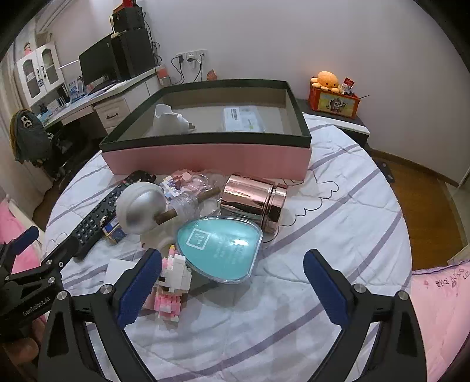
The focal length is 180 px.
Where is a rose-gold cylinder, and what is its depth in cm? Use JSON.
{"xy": [253, 199], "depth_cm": 14.6}
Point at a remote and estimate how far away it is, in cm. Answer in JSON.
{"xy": [88, 231], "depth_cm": 16.7}
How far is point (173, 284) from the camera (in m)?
0.11
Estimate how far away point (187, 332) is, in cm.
11.4
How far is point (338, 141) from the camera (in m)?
0.25
